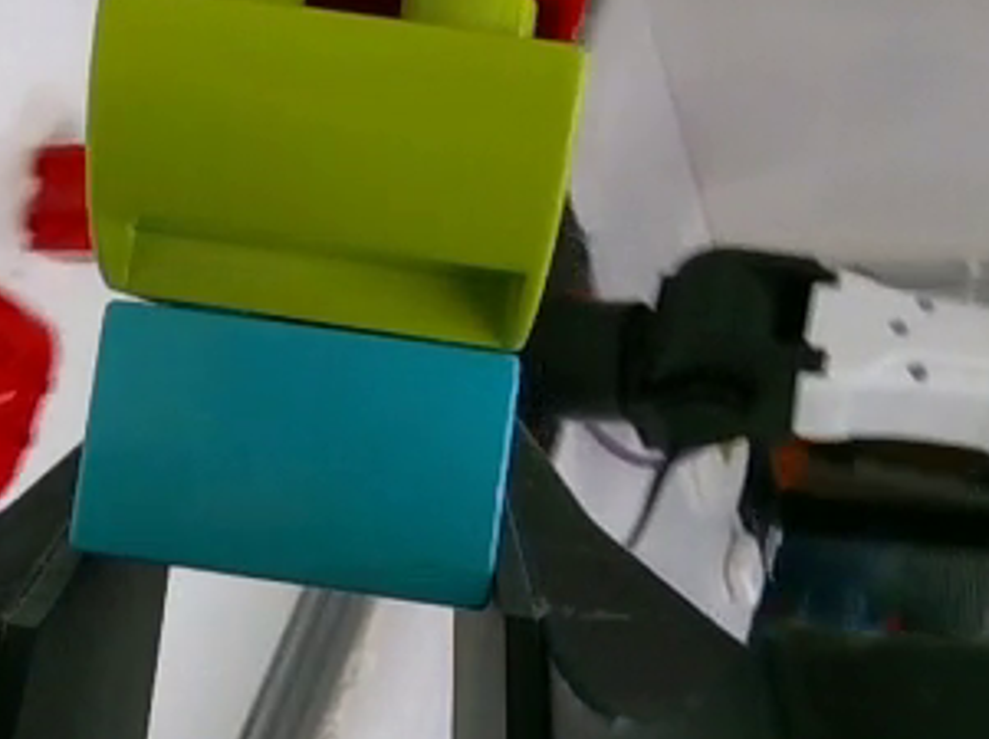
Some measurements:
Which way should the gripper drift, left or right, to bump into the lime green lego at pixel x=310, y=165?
left
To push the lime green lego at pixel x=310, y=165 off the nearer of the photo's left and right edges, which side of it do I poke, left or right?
right
